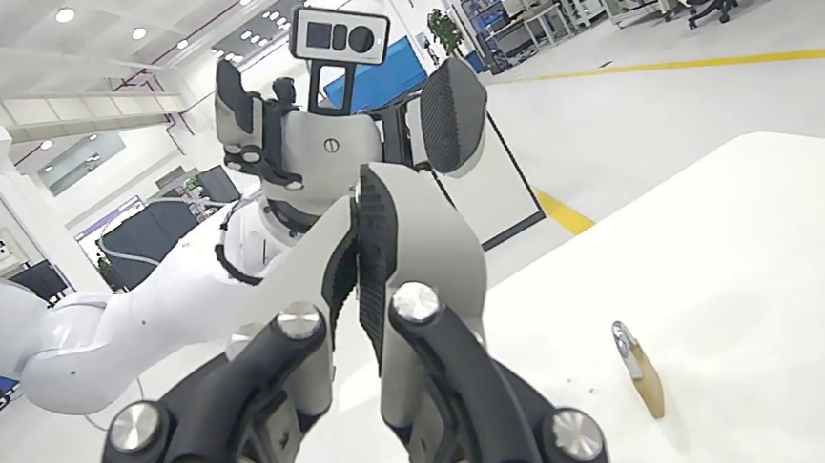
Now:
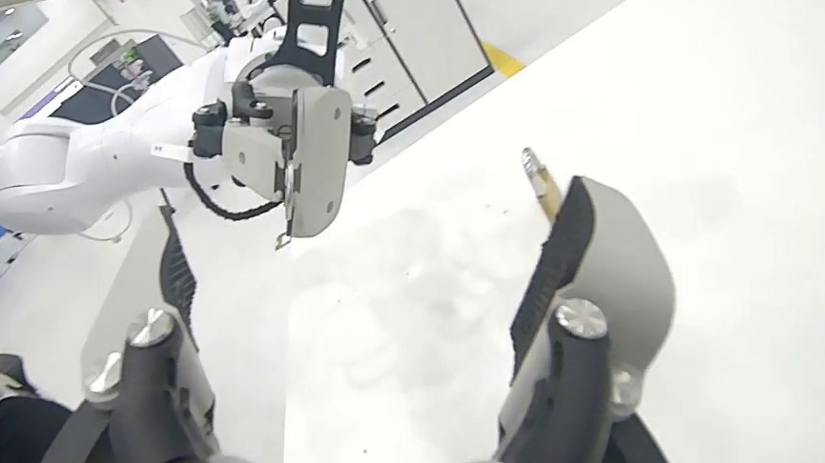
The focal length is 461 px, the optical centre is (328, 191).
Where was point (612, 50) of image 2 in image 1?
[690, 213]
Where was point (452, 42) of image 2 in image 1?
[502, 190]
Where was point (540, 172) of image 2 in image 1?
[633, 350]
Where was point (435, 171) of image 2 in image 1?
[502, 330]
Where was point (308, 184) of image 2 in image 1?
moved
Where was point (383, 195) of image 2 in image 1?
hidden
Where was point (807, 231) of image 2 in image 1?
out of view
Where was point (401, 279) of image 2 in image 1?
hidden
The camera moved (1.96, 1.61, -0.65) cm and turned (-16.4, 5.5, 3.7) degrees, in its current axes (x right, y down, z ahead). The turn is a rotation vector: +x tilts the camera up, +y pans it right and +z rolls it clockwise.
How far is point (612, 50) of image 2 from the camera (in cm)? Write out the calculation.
In image 1: (690, 213)
Lens distortion: too large to triangulate
Depth by eye ≈ 47.9 cm
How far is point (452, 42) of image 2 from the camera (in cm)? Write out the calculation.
In image 1: (502, 190)
Lens distortion: small
With the camera's turn undone = (502, 190) rotated by (16.4, -5.5, -3.7) degrees = (455, 46)
Disparity in y = 46 - 42 = 4 px, too small to triangulate
Depth by eye ≈ 218.8 cm
